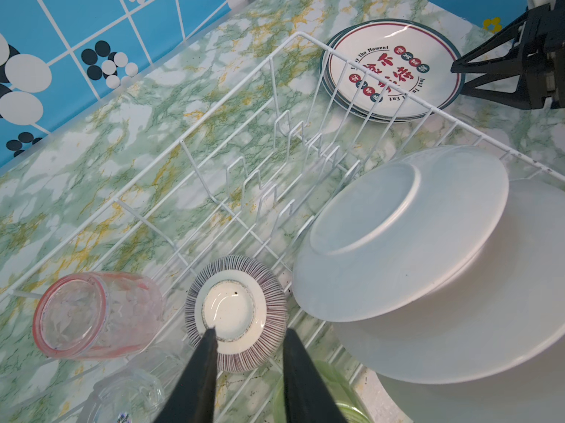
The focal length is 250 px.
How far is the pink tumbler from the end of the gripper fingers, in inches? Reply in plain English. Answer: From the fingertips, the distance to the pink tumbler comes to 6.8 in.
Tell me if the dish rack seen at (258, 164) is further right than the fingers. Answer: Yes
Please tell me the depth of the dish rack as seen from the camera. Answer in inches. Reply in plain English. Answer: From the lens, the dish rack is about 14.8 in away.
